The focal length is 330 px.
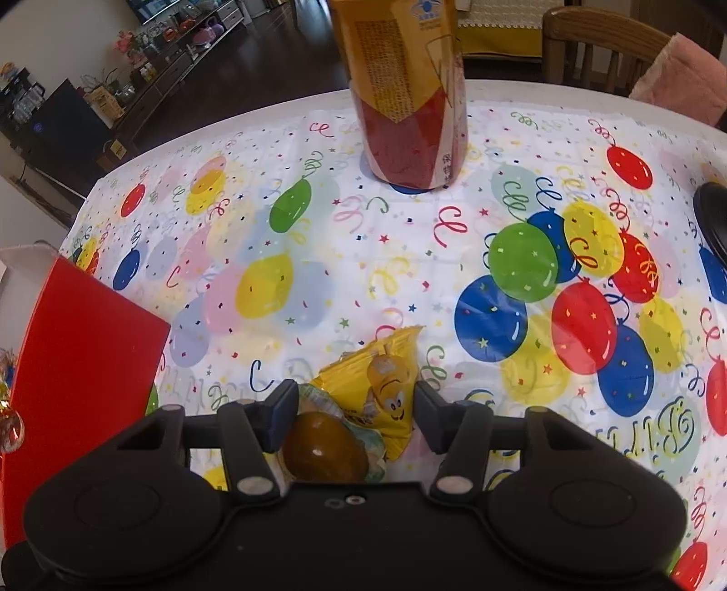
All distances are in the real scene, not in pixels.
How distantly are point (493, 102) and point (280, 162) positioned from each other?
197mm

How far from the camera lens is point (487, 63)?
134.4 centimetres

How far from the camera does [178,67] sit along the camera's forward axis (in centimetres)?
205.8

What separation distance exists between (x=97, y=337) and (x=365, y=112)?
21.2 centimetres

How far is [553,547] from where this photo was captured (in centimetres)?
3.6

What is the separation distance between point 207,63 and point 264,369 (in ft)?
11.951

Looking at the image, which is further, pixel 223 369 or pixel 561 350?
pixel 223 369

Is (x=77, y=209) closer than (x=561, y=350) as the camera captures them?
No

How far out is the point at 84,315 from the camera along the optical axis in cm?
15.4

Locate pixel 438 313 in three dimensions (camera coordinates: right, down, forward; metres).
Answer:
(0.045, 0.003, 0.182)

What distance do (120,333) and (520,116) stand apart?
34.7cm

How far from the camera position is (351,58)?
0.142 meters

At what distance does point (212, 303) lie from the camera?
0.223 meters

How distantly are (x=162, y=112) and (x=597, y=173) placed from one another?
3.080 metres

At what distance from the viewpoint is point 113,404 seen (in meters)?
0.177

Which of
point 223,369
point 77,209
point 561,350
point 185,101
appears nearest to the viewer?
point 561,350

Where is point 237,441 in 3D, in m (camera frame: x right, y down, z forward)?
(-0.029, 0.032, 0.074)

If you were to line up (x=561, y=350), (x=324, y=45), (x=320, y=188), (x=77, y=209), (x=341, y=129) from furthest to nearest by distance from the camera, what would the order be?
1. (x=324, y=45)
2. (x=77, y=209)
3. (x=341, y=129)
4. (x=320, y=188)
5. (x=561, y=350)

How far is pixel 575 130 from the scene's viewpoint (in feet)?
0.690

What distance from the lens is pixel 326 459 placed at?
13.6 cm

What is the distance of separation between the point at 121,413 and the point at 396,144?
0.826ft

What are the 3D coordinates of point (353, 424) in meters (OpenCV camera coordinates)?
(-0.001, 0.052, 0.148)

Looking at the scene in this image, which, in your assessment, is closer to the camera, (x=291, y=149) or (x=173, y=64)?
(x=291, y=149)
